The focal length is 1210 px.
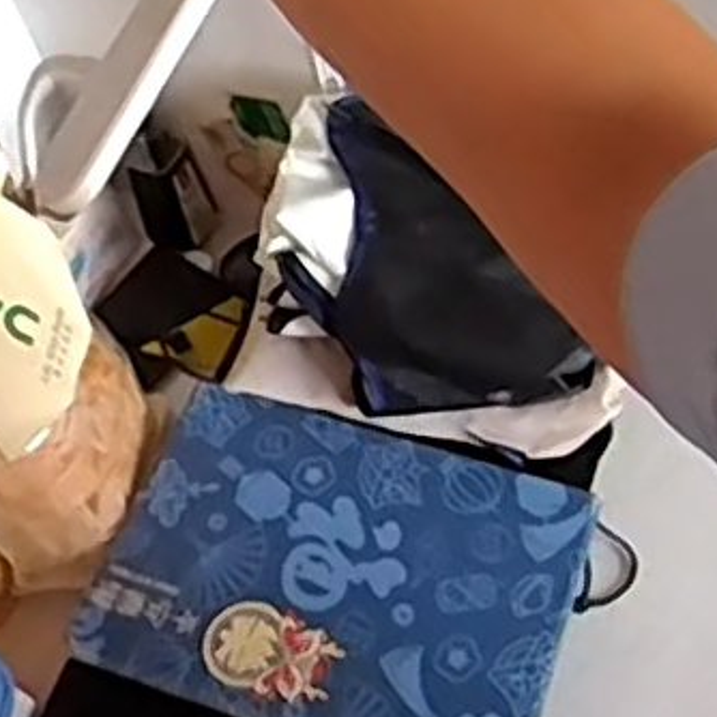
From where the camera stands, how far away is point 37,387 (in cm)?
66.6

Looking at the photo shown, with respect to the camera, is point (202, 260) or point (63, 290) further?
point (202, 260)

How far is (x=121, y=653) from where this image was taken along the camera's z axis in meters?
0.71

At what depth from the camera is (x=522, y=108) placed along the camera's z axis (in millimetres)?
323

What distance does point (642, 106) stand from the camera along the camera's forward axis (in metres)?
0.31

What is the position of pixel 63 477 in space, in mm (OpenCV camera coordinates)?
(-162, 64, 703)

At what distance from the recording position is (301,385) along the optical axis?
744 millimetres

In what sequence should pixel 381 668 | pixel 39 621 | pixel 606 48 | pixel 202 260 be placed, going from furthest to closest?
pixel 202 260
pixel 39 621
pixel 381 668
pixel 606 48

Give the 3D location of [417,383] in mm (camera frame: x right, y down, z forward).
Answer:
(34, 14, 698)

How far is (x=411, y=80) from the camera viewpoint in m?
0.34

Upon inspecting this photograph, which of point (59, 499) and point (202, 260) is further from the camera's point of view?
point (202, 260)

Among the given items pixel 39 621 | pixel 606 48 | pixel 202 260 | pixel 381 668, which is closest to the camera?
pixel 606 48

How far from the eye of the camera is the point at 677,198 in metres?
0.30

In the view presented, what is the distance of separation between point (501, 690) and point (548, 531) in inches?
3.71

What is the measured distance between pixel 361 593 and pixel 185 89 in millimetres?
340

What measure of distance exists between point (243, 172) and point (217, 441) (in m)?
0.19

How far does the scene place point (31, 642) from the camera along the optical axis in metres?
0.77

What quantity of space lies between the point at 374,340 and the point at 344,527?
118 millimetres

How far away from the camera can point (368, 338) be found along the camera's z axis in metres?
0.69

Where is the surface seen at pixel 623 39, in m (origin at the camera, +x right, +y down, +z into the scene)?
(0.070, -0.084, 0.310)

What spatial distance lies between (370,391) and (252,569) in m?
0.12

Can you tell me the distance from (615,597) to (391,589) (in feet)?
0.44
